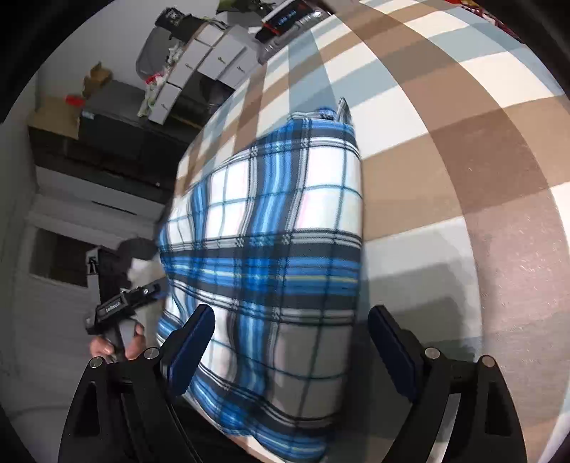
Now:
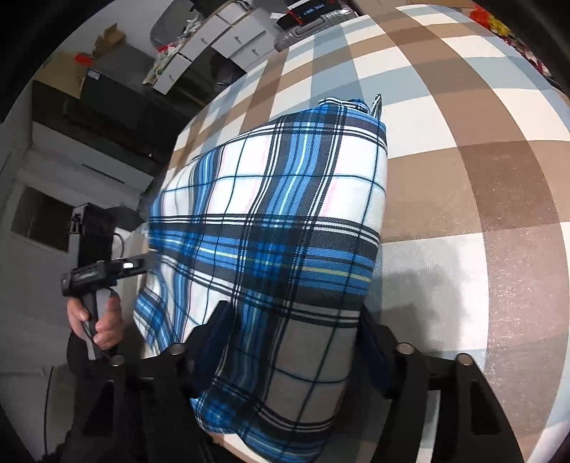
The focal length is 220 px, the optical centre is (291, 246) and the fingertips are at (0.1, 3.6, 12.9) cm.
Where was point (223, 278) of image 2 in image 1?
[224, 295]
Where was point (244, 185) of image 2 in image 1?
[231, 209]
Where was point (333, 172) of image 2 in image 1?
[304, 185]
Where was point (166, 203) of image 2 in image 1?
[171, 232]
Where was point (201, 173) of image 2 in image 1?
[196, 202]
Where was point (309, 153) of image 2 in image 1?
[282, 171]
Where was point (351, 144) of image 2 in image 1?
[319, 154]
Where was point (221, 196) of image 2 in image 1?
[214, 221]
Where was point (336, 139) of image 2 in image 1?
[304, 152]
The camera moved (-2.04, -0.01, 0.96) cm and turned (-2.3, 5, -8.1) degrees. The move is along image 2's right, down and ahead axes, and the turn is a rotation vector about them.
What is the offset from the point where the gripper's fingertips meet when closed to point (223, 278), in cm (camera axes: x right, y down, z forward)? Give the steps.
In image 1: (224, 295)
Lens distortion: small
With the camera's turn undone = (224, 295) rotated by (2.3, -5, 8.1) degrees = (197, 276)
Parallax in x = 197 - 223 = -26 px
Pixels from centre = 197 - 291 = -94 px
Depth = (focal length × move right - pixels from centre × move ahead) / parallax = (220 × (-2.04) - (-94) × 0.96) / (-26) = (-448.8 - (-90.24)) / (-26) = -358.56 / (-26) = 13.8 cm
Right of the camera ≈ -4.4 cm
Down from the camera ≈ 2.1 cm
Offset = (right, down, depth) - fingertips = (-4.4, 2.1, 13.8) - (0.1, 3.6, 12.9) = (-4.5, -1.5, 0.9) cm
Between the fingers? maybe
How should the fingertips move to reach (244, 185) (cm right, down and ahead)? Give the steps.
In image 1: (231, 209)
Lens distortion: small
With the camera's turn undone = (231, 209) rotated by (2.3, -5, 8.1) degrees = (216, 189)
Parallax in x = 216 - 244 = -28 px
Pixels from centre = 216 - 291 = -75 px
Depth = (focal length × move right - pixels from centre × move ahead) / parallax = (220 × (-2.04) - (-75) × 0.96) / (-28) = (-448.8 - (-72)) / (-28) = -376.8 / (-28) = 13.5 cm
Right of the camera ≈ -3.0 cm
Down from the camera ≈ -3.9 cm
Offset = (right, down, depth) - fingertips = (-3.0, -3.9, 13.5) - (0.1, 3.6, 12.9) = (-3.1, -7.5, 0.6) cm
Between the fingers? no
